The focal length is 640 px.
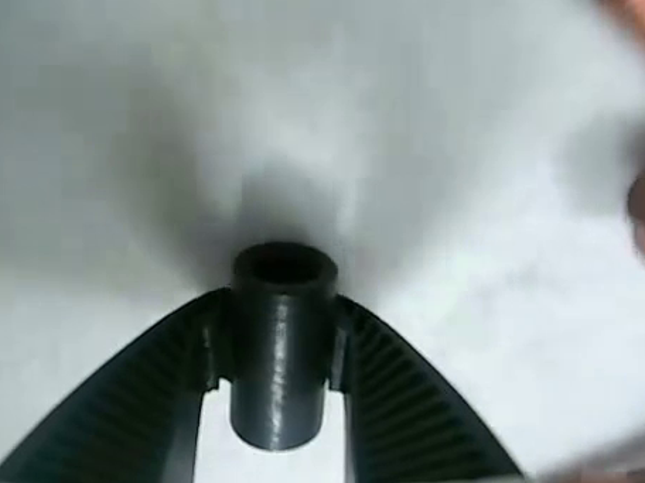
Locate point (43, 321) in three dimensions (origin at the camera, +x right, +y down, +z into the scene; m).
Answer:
(-0.061, 0.017, 0.138)

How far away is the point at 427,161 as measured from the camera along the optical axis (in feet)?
0.38

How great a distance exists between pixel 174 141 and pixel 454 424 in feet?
0.22

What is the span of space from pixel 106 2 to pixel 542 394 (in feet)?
0.38

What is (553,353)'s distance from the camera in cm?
13.4

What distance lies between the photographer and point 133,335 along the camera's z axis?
138mm

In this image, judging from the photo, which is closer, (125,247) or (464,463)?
(464,463)

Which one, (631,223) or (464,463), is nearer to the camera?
(464,463)

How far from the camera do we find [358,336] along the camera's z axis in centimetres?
11.7

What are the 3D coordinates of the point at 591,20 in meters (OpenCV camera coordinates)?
(0.043, -0.035, 0.103)

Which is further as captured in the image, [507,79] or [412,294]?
[412,294]

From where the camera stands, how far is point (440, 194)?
4.64 inches

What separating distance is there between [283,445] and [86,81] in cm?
7.8

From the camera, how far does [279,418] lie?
124 mm

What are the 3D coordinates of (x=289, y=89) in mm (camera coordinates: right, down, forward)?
(-6, -26, 109)

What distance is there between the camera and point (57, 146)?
0.380 feet

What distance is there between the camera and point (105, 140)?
11.5cm

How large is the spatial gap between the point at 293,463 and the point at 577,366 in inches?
2.82

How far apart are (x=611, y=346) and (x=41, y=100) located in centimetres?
12.0

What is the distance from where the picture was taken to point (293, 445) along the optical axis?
0.13m
